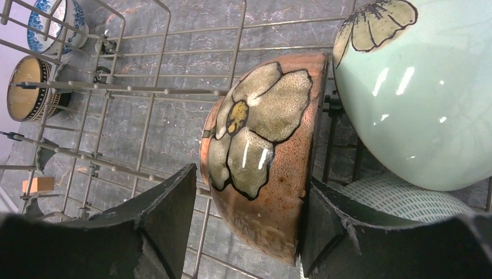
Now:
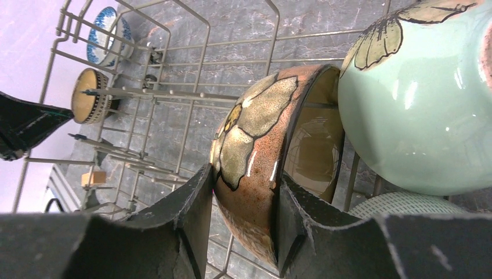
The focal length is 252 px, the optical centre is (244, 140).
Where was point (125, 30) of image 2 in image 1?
[77, 14]
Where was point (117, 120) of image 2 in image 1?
[68, 117]
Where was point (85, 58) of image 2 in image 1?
[25, 44]
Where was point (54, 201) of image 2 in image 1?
out of view
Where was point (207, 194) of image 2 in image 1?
on the gripper
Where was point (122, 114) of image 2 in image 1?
[74, 111]
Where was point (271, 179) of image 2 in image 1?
moved
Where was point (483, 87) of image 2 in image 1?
out of view
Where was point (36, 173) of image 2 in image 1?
out of view
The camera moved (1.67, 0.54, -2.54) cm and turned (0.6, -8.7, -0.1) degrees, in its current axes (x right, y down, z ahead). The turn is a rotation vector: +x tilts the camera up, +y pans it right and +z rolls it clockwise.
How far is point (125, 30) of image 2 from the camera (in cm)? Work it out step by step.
Match in image 1: (77, 14)
Lens distortion: small
With the camera's turn undone = (77, 14) rotated by (-0.6, 8.7, 0.1) degrees = (128, 27)
Shift in x = 128 − 125 = 3 px, too small to triangulate
Depth ≈ 47.2 cm
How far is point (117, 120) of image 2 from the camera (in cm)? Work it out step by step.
Match in image 1: (68, 117)
Lens distortion: small
With the camera's turn undone = (68, 117) rotated by (-0.6, 8.7, 0.1) degrees = (120, 121)
Shift in x = 120 − 117 = 3 px, too small to triangulate
Depth ≈ 51.7 cm
